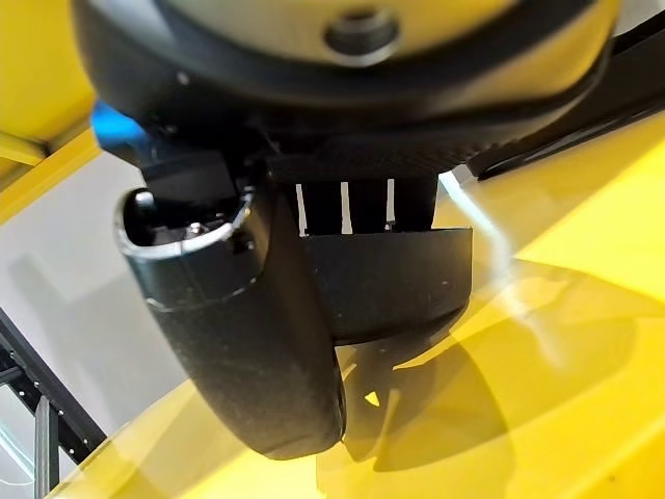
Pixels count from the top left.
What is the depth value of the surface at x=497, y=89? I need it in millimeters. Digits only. 48
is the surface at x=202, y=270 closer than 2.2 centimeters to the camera No
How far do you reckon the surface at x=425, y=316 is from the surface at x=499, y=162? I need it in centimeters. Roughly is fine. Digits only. 30
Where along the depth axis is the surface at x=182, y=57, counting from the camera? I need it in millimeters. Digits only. 43
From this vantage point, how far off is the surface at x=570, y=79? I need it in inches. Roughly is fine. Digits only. 2
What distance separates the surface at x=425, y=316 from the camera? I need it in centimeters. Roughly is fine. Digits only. 11
